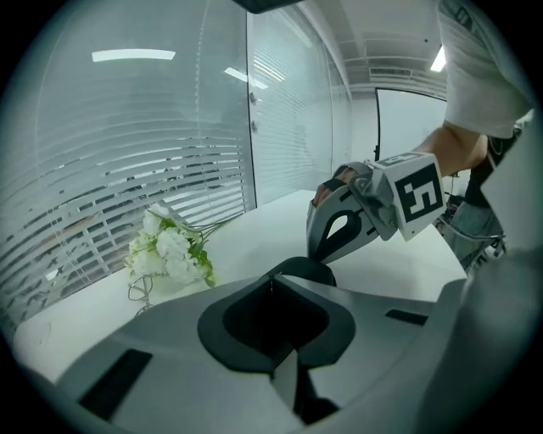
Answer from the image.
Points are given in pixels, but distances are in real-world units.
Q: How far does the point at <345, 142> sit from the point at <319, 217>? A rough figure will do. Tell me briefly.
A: It's about 2292 mm.
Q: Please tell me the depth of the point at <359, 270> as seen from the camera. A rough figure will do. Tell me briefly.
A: Estimated at 190 mm.
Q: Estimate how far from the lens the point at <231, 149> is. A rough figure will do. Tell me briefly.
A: Its depth is about 341 mm.
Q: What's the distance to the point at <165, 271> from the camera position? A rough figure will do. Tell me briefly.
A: 155 mm or so.
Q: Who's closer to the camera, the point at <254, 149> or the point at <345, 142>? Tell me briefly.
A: The point at <254, 149> is closer.
